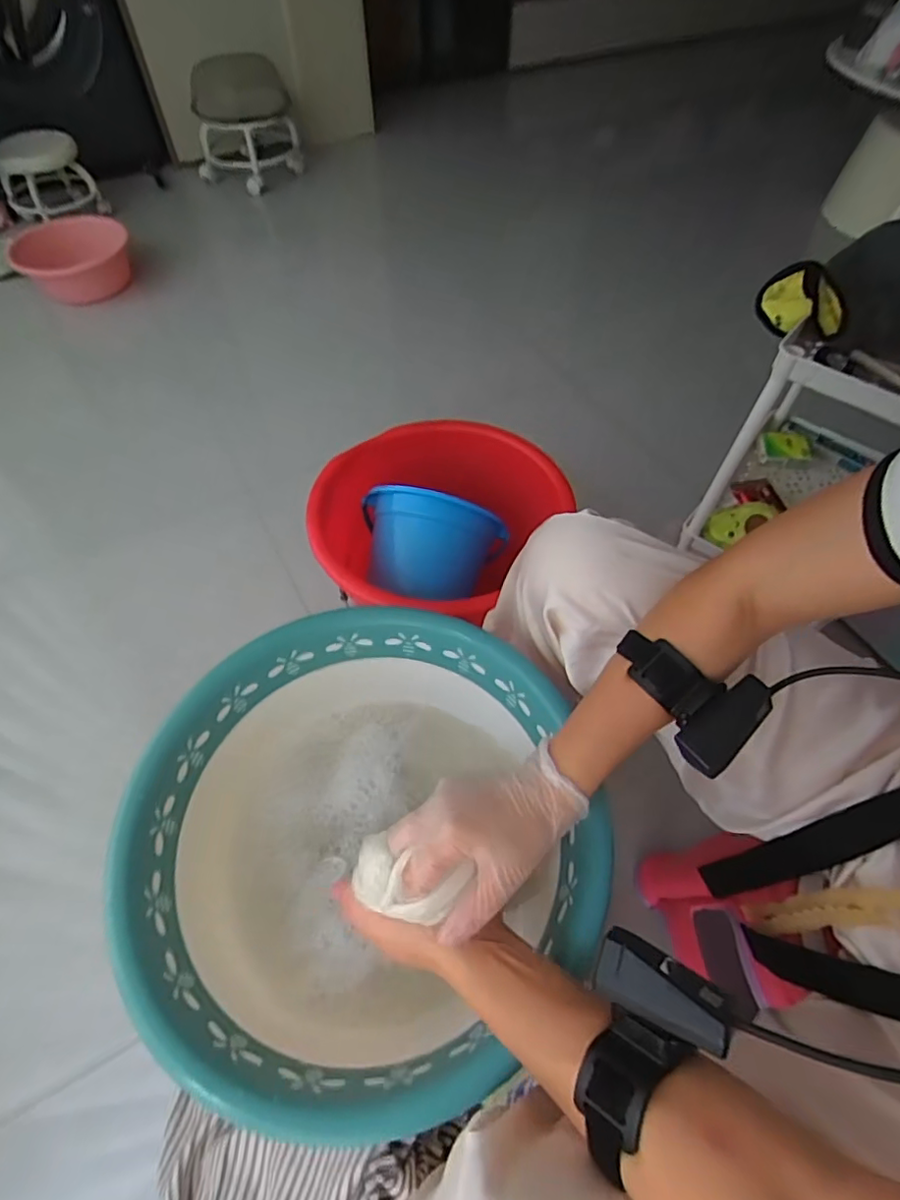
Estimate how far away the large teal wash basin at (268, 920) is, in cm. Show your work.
Edges: (360, 607), (360, 1145)
Actual size: about 45.8 cm
Size in pixels = 1145 - 607 = 538 px
Focal length: about 570 px
Depth = focal length * actual size / size in pixels = 570 * 45.8 / 538 = 48.5 cm
